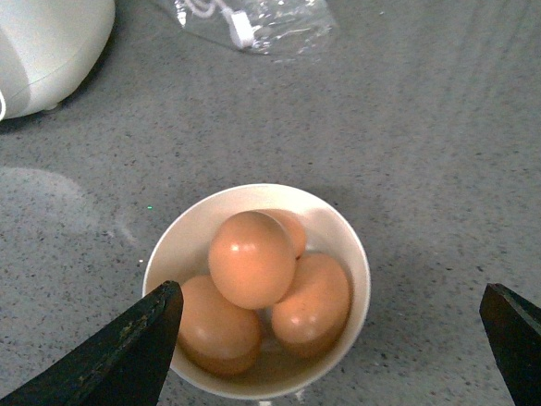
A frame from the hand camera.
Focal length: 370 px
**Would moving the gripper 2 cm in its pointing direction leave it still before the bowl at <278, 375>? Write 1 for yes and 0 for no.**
1

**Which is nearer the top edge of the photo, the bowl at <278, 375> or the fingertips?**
the fingertips

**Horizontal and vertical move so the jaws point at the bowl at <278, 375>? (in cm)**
1.7 cm left and 9.2 cm down

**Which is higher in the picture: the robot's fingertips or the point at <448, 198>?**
the point at <448, 198>

